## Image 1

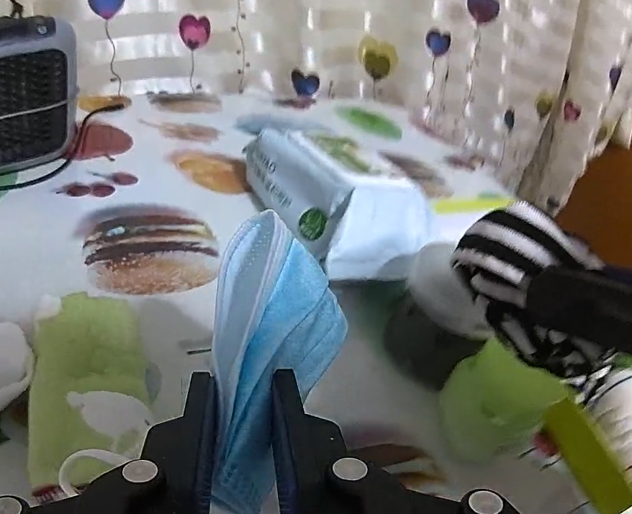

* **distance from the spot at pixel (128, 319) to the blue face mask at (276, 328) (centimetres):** 11.6
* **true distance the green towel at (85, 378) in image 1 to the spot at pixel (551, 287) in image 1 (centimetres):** 17.7
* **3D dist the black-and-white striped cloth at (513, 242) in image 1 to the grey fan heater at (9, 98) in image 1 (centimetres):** 34.2
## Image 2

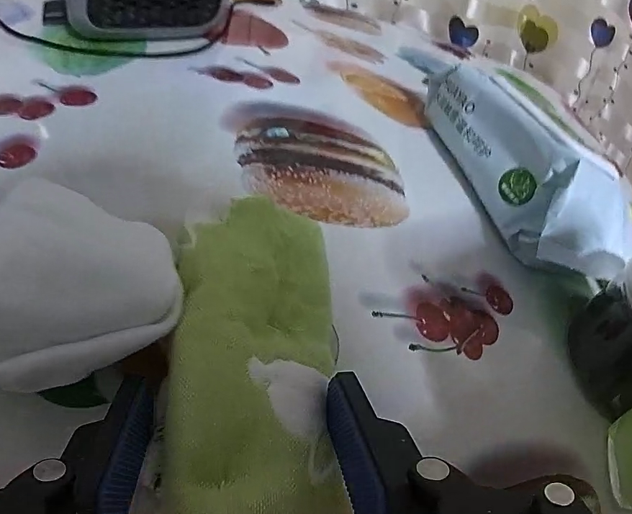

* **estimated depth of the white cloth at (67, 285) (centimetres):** 9.3
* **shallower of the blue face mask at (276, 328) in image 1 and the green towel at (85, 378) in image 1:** blue face mask
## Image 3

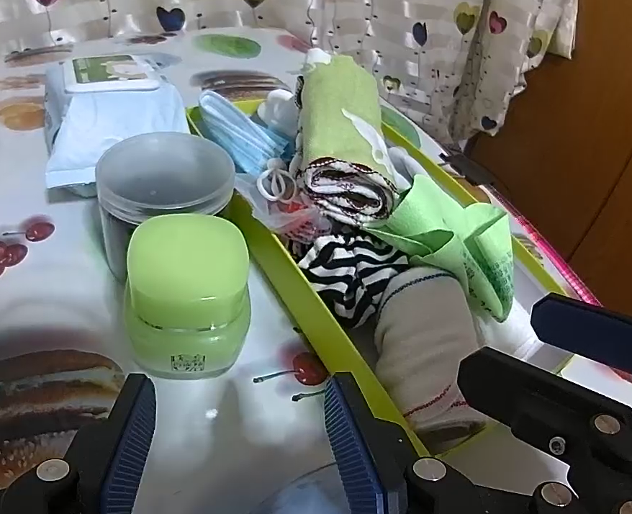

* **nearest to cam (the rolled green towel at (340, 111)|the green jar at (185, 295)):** green jar
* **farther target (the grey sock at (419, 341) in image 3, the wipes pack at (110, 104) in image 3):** wipes pack
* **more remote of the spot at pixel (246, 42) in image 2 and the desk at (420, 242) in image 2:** spot at pixel (246, 42) in image 2
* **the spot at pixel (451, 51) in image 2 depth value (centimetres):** 48.4
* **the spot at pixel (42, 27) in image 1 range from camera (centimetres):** 25.6
